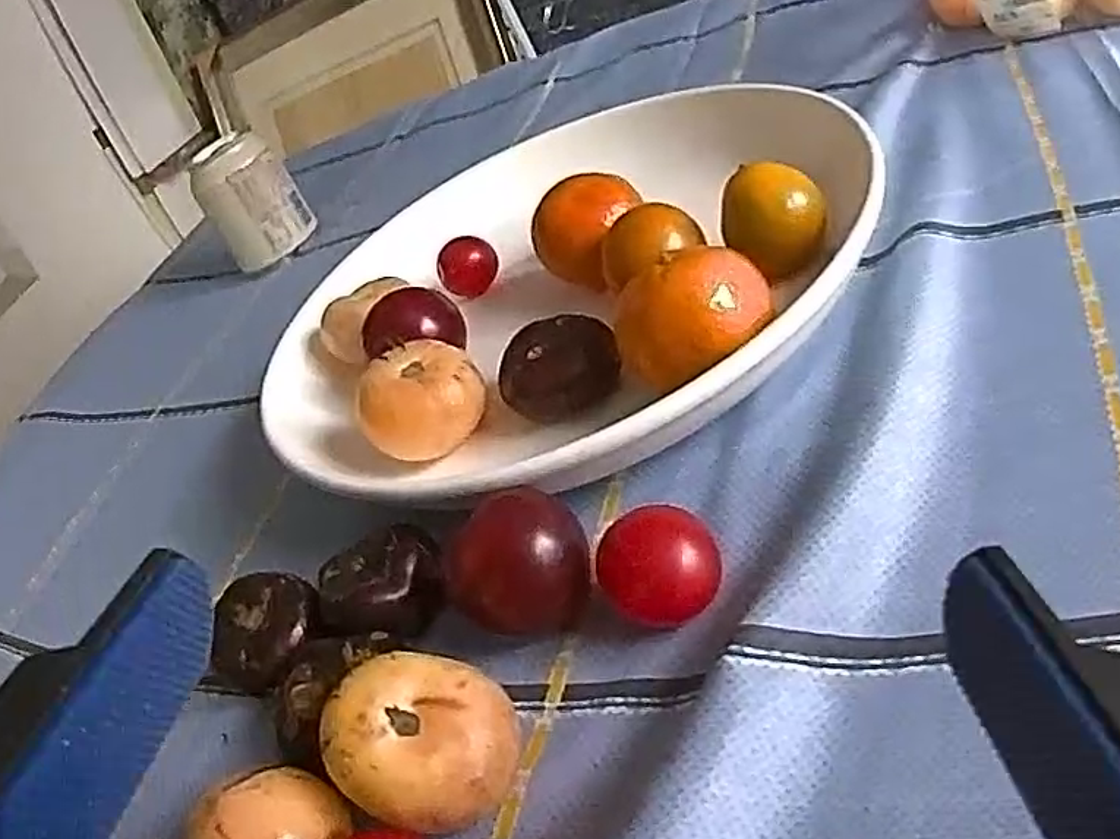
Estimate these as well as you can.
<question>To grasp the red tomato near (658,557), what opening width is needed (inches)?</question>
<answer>1.2 in.</answer>
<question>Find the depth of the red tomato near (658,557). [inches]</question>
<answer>8.5 in.</answer>
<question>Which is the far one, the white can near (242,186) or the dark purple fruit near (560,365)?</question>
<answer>The white can.</answer>
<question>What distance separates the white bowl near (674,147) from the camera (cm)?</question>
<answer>42.8 cm.</answer>
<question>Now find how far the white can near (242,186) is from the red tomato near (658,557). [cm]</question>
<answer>45.9 cm.</answer>
